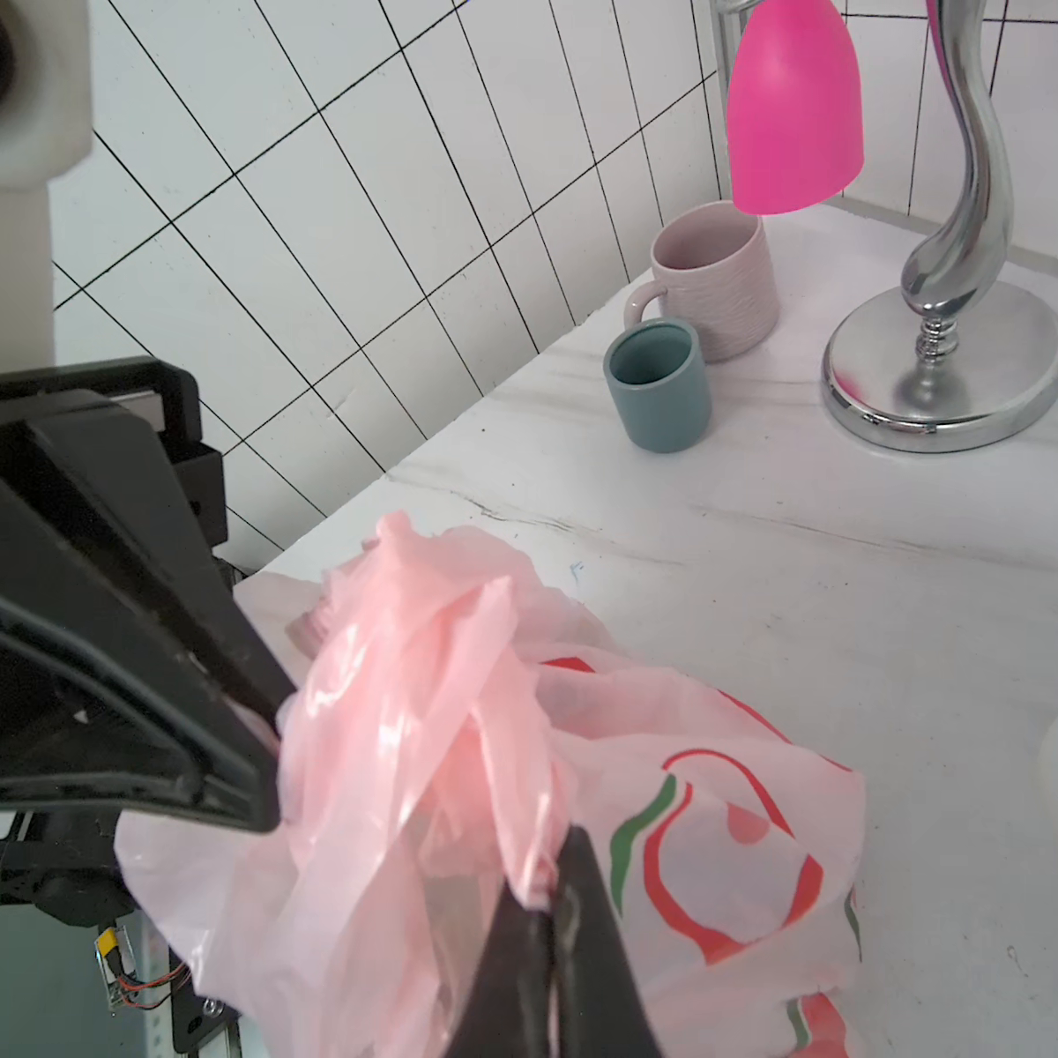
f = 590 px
For my lab report, what is the width of the grey-blue cup?
Options: 0.312 m | 0.148 m | 0.033 m | 0.070 m
0.070 m
Give an estimate of the distance between the grey-blue cup at (x=635, y=368) and the pale pink mug at (x=717, y=295).
Options: 0.160 m | 0.084 m
0.084 m
Which has the larger distance to the camera, the pale pink mug or the chrome stand at (x=946, y=358)?
Options: the pale pink mug | the chrome stand
the pale pink mug
